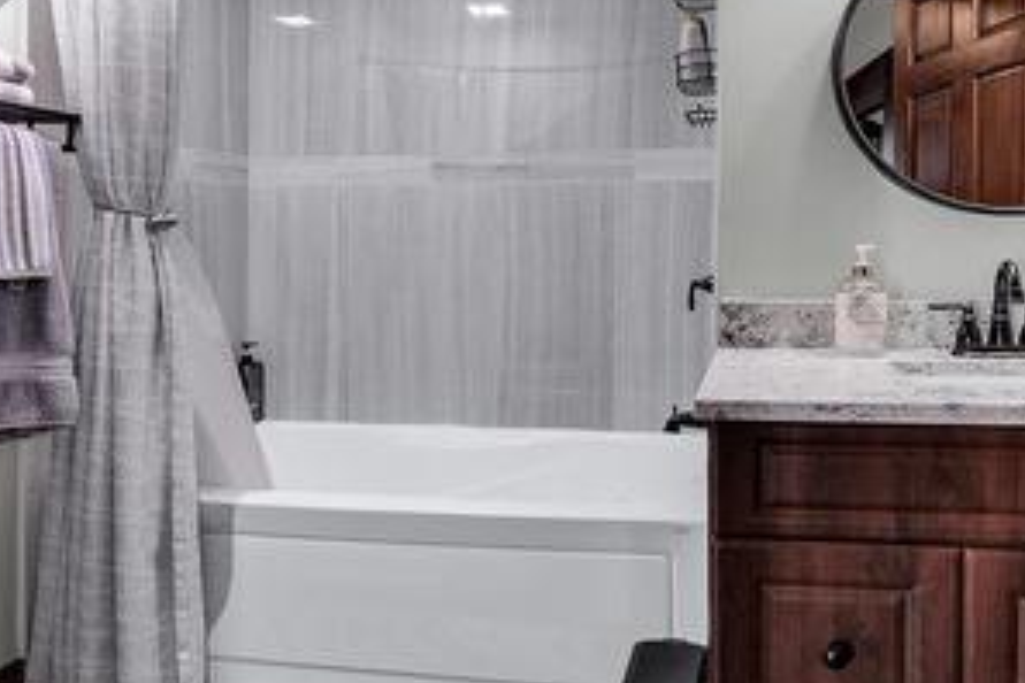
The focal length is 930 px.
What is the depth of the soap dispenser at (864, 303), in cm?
189.9
